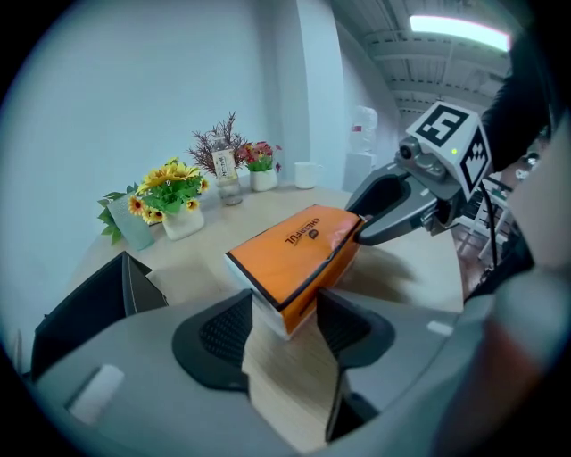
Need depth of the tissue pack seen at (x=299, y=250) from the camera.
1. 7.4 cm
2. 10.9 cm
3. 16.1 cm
2. 10.9 cm
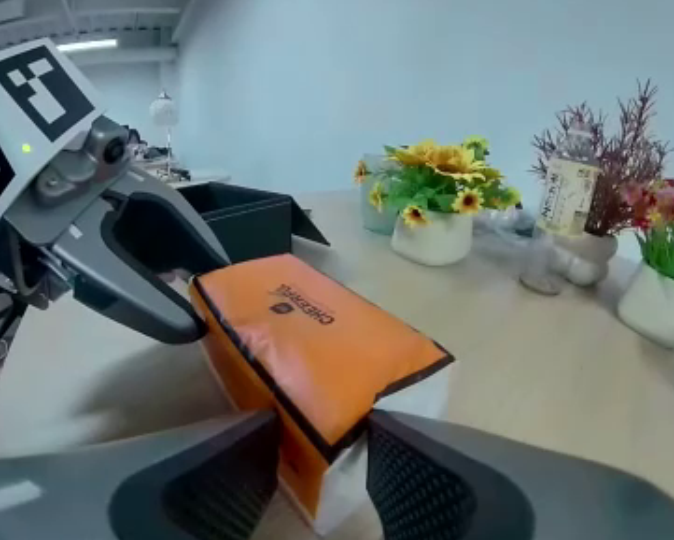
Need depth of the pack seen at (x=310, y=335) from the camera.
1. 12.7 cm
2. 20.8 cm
1. 12.7 cm
